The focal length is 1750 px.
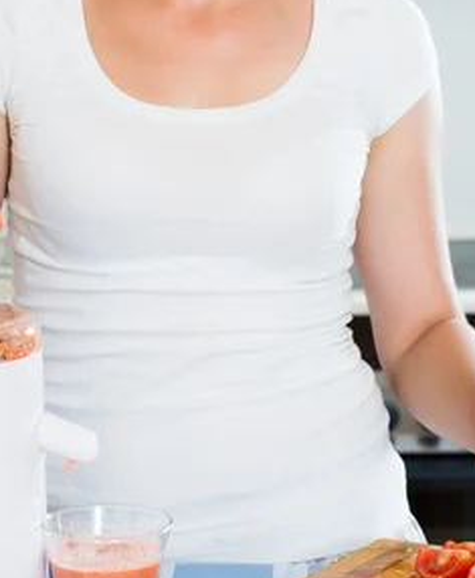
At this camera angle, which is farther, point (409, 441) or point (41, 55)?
point (409, 441)

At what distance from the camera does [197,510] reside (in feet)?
4.83

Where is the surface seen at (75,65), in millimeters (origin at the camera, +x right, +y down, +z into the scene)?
(-138, -191, 1489)

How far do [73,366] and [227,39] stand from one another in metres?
0.32

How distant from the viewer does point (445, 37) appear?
3048 millimetres

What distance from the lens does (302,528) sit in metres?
1.50

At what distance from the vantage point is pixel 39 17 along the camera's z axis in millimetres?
1493

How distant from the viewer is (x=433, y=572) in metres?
1.20

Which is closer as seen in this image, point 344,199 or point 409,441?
point 344,199

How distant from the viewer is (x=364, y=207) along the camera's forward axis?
1.58 m

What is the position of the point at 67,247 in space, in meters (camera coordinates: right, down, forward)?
(-0.15, -0.04, 1.50)

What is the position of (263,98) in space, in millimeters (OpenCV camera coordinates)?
(23, -165, 1508)

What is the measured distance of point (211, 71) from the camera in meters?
1.52

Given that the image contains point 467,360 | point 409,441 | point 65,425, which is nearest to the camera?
point 65,425

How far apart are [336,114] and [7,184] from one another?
30 centimetres

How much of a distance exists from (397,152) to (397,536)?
34cm

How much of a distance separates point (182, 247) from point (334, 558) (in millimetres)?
315

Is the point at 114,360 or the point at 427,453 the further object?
the point at 427,453

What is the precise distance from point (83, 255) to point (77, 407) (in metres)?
0.13

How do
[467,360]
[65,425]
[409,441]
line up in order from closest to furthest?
[65,425] → [467,360] → [409,441]

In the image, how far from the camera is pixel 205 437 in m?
1.47

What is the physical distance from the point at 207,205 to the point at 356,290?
122 cm

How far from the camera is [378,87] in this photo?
1.53 meters
